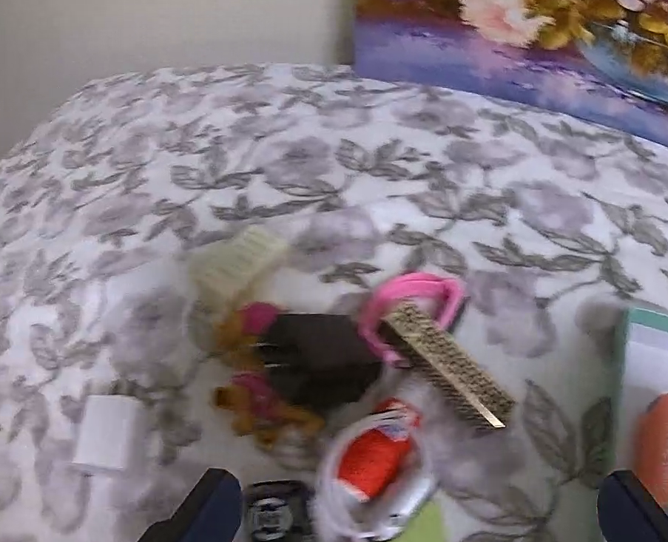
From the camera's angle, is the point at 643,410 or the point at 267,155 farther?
the point at 267,155

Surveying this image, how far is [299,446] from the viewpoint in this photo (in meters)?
0.23

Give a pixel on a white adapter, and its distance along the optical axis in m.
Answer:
(105, 435), 0.216 m

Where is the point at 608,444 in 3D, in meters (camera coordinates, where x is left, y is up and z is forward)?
(-0.144, -0.089, 0.195)

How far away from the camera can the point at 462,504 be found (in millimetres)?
192

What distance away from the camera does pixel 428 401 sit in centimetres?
23.0

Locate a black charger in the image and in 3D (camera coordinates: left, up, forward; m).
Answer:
(323, 364), at (0.005, -0.042, 0.202)

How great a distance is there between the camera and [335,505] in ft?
0.58

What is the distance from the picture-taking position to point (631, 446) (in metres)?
0.19

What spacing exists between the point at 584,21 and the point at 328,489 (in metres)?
0.44

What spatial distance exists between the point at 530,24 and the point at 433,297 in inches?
11.86

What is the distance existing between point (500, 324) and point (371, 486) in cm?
12.5

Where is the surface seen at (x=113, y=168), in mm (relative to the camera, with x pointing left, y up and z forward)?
(236, 115, 436)

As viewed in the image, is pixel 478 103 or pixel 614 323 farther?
pixel 478 103

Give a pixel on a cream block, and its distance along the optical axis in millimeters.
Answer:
[238,264], 254 millimeters

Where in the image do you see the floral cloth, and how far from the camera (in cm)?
[271, 164], 38.7 cm

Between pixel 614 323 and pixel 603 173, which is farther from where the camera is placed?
pixel 603 173

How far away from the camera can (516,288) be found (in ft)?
0.87

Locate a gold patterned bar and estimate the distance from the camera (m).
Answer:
(449,371), 0.212 m

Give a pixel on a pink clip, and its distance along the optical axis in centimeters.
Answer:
(418, 288), 26.8 centimeters

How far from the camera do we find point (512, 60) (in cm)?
39.6

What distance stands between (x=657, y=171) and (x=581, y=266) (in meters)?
0.17

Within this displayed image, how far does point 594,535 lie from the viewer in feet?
0.55
